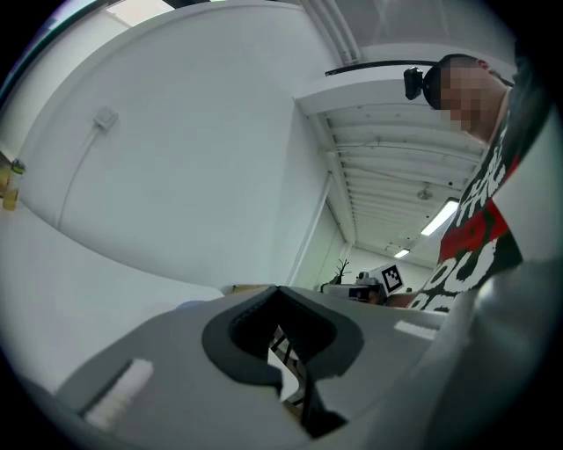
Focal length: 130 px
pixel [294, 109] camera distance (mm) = 1043
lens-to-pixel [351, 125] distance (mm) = 1235
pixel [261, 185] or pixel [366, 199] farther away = pixel [366, 199]
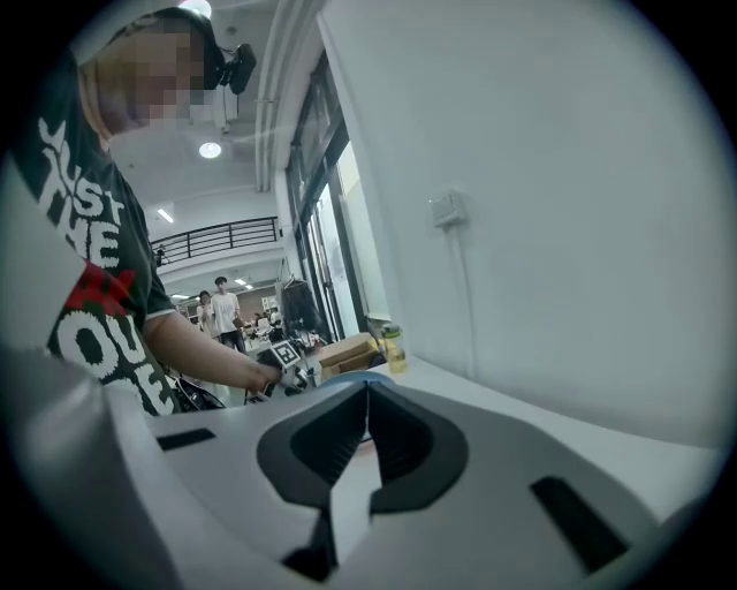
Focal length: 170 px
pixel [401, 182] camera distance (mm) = 545
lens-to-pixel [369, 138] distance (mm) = 605
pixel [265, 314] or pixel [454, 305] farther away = pixel [265, 314]
